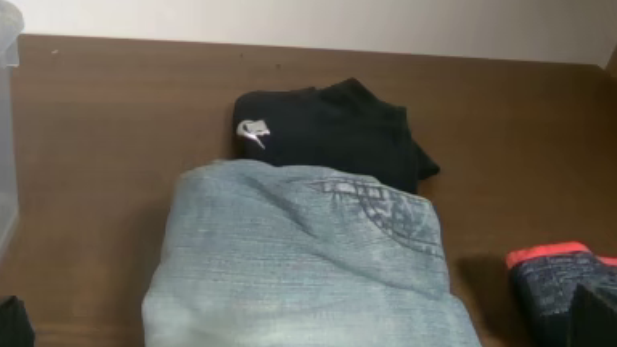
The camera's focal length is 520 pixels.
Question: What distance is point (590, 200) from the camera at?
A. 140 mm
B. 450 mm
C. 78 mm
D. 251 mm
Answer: B

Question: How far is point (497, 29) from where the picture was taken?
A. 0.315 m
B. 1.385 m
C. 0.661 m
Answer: C

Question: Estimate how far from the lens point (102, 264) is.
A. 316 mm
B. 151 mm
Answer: A

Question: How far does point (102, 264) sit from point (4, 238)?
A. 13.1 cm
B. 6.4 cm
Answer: B

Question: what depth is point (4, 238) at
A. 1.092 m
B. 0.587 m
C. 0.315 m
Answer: C

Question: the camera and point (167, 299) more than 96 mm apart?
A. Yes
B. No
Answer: A

